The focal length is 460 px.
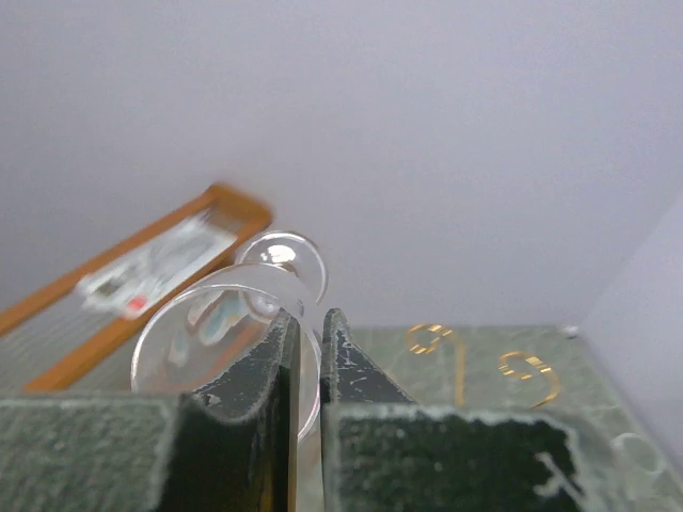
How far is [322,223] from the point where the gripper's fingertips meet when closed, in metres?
0.62

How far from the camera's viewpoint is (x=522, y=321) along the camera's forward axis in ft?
3.44

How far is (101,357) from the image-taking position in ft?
1.37

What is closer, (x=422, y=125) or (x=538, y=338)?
(x=422, y=125)

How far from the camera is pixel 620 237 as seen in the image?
3.056 ft

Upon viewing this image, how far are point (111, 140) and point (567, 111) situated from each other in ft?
2.21

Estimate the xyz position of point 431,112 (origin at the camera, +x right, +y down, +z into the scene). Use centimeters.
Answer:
(13.2, -21.0, 67.5)

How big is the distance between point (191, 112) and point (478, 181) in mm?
463

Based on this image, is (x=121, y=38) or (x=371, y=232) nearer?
(x=121, y=38)

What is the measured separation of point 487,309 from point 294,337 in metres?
0.95

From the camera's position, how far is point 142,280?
0.49 meters

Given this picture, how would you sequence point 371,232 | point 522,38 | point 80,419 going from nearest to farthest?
1. point 80,419
2. point 522,38
3. point 371,232

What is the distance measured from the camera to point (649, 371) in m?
0.92

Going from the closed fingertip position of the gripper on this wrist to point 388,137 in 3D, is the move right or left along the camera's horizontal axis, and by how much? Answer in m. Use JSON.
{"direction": "right", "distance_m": 0.078}

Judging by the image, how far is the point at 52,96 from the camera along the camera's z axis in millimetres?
556

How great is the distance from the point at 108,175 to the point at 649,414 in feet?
3.52

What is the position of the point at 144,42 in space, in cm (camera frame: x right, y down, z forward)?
(-23.4, -25.4, 54.1)

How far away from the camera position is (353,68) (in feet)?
2.01

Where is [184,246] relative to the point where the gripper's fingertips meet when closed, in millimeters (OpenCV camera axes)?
(-182, -29, 404)

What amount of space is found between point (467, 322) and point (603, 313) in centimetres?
31.4

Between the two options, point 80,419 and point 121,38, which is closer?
point 80,419

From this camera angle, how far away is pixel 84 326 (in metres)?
0.44

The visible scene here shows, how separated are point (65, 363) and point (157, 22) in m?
0.39

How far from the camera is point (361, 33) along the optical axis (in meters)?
0.59

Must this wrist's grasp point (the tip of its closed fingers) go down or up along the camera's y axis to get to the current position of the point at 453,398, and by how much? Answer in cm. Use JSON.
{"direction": "down", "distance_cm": 24.1}

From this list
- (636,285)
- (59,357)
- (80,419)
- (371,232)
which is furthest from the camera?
(636,285)

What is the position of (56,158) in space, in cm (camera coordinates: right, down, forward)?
(-38.1, -13.0, 60.6)
